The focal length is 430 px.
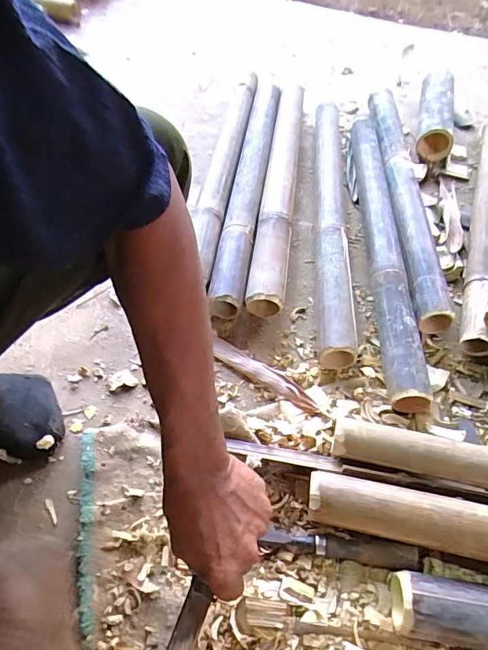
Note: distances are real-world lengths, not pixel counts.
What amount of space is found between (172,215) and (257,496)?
0.257 metres

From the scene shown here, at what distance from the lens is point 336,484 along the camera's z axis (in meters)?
0.479

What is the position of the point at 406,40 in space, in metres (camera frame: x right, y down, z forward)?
(0.457, -0.800, 1.198)

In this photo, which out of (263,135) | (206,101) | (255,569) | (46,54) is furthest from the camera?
(206,101)

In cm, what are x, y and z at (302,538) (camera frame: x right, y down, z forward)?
(6.6, 23.9, 47.9)

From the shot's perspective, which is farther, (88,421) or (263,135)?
(263,135)

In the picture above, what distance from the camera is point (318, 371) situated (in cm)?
61.6

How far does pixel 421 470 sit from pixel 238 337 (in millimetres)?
303

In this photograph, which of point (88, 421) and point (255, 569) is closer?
point (255, 569)

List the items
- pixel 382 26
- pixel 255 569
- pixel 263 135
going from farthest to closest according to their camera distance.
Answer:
1. pixel 382 26
2. pixel 263 135
3. pixel 255 569

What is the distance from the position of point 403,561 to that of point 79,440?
40.7cm

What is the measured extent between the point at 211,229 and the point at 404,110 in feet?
2.148

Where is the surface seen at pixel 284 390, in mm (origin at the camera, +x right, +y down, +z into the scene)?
(56, 90, 585)

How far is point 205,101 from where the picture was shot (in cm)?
101.7

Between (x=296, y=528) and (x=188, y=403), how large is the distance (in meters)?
0.244

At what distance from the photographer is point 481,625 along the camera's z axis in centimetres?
40.5

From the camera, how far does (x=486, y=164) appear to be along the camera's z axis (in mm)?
828

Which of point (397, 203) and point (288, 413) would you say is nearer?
point (288, 413)

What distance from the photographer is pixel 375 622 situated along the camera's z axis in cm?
43.4

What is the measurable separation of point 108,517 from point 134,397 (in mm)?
152

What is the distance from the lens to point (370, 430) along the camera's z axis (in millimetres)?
501

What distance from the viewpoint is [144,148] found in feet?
0.951

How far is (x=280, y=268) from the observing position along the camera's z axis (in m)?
0.660
